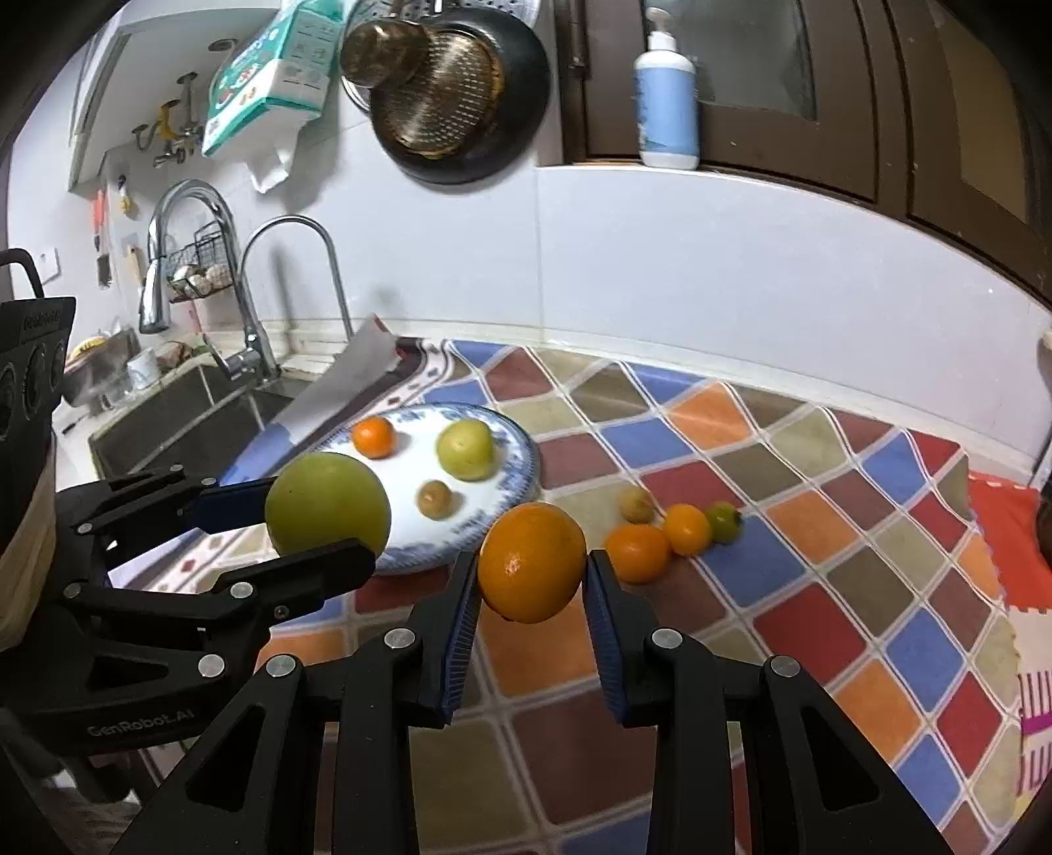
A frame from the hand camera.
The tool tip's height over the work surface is 11.0 cm.
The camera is 21.6 cm above the work surface.
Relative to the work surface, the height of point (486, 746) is 0.0 cm.
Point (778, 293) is 13.9 cm above the work surface.
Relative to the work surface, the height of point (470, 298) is 9.1 cm.
